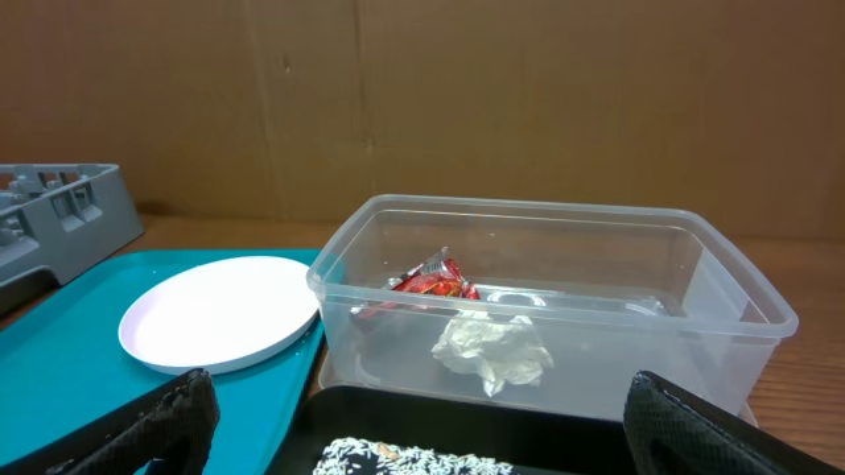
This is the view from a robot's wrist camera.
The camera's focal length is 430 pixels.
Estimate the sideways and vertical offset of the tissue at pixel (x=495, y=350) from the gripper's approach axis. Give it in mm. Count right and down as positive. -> (+52, +124)
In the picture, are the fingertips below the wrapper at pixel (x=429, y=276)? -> yes
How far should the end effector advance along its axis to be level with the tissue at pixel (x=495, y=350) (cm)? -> 16.5
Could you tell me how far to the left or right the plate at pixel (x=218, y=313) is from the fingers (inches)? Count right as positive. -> -8.0
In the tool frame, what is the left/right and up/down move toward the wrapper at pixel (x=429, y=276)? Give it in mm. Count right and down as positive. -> (+9, +137)
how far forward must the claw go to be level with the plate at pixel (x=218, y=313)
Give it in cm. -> 28.6
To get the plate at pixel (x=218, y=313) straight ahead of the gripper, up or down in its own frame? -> down
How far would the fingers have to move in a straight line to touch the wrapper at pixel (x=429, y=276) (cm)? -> 32.1
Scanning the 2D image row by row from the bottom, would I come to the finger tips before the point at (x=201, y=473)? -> no
